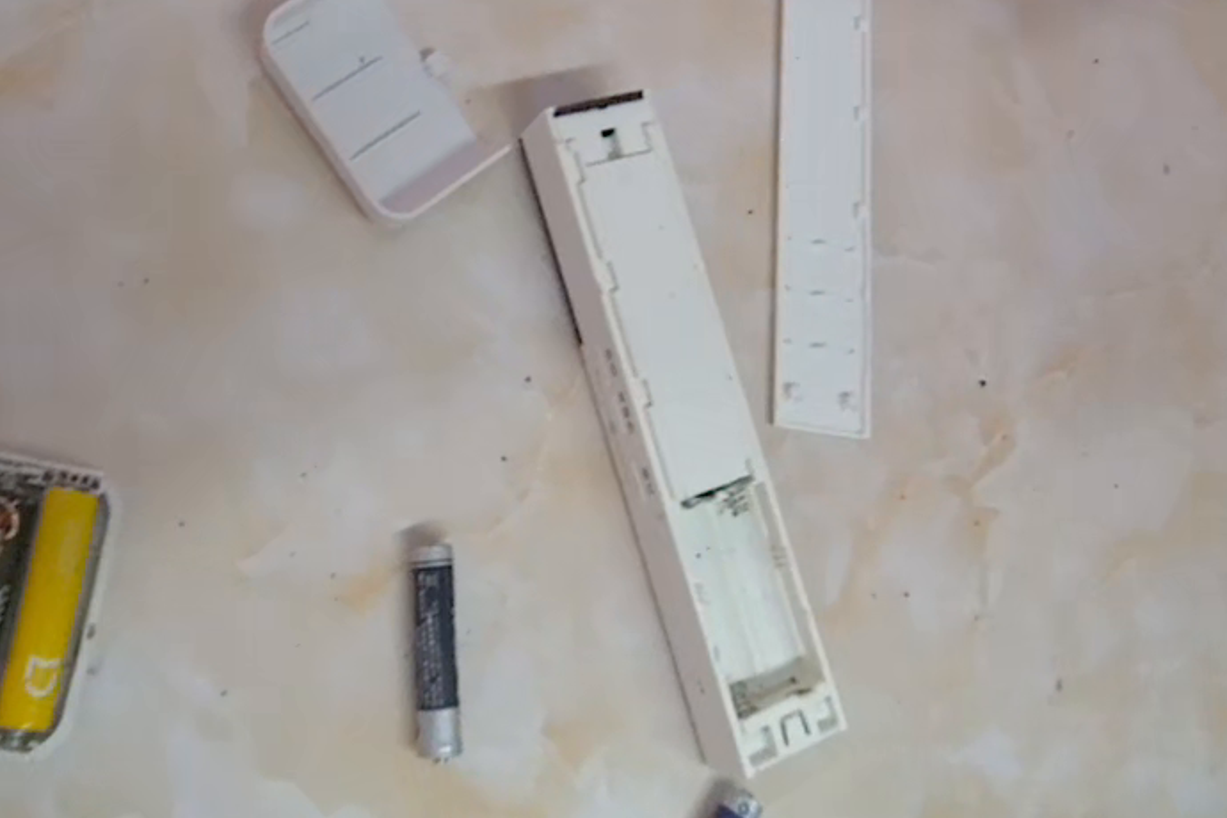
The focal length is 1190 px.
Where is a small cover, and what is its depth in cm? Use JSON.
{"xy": [376, 88], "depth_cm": 28.9}
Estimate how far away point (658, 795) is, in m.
0.280
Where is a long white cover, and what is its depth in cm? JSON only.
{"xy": [824, 150], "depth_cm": 33.3}
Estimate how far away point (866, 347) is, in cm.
32.4
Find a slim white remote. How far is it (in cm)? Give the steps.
Position in the image: (673, 408)
Endpoints: (612, 454), (755, 411)
Apparent size = √((755 - 612)² + (454 - 411)²) = 149 px
True size ≈ 3.5 cm
Depth = focal length · true size / apparent size = 1190 · 3.5 / 149 = 28.0 cm
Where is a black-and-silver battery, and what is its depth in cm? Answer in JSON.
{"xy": [429, 639], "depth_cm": 26.1}
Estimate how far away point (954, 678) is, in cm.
31.7
